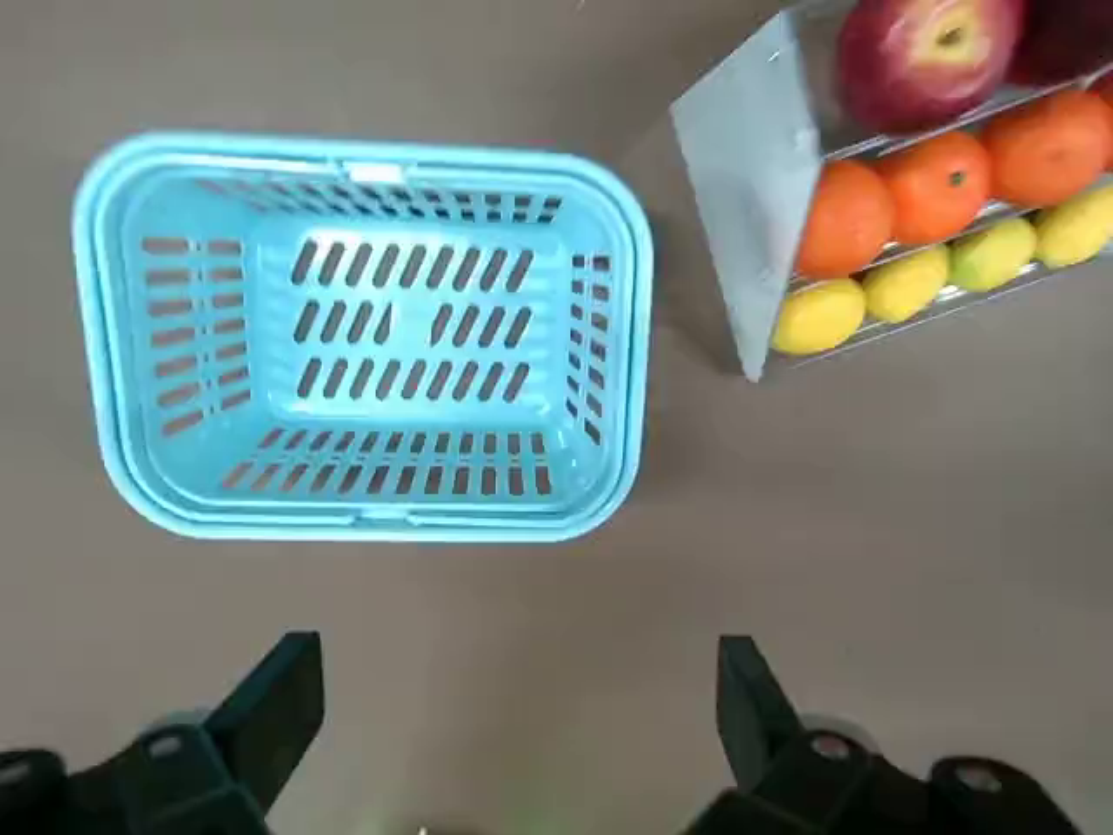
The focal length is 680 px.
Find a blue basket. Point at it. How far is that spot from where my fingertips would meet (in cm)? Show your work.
Where the fingertips would meet: pixel (523, 646), depth ≈ 15.6 cm
Blue basket: pixel (353, 340), depth ≈ 56.5 cm
Forward = object depth - fingertip depth = 56.5 - 15.6 = 40.9 cm
Right of the fingertips ≈ -16.4 cm
Down from the fingertips ≈ -12.4 cm
Total distance = √(forward² + right² + down²) = √(40.9² + (-16.4)² + (-12.4)²) = 45.8 cm
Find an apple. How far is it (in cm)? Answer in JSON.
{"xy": [922, 61], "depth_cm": 30.9}
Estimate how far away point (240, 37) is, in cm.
50.4
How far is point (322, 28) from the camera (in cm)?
50.8
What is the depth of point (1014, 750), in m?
0.731
